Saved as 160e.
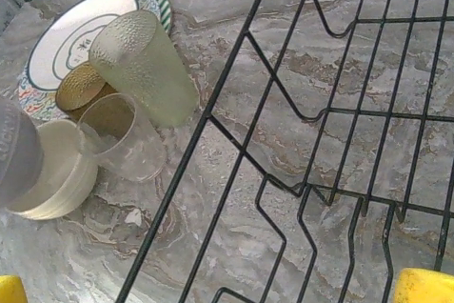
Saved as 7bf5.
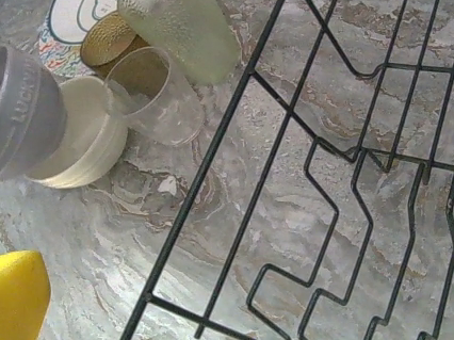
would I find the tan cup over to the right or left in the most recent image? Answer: left
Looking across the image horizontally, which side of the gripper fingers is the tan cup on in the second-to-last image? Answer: left
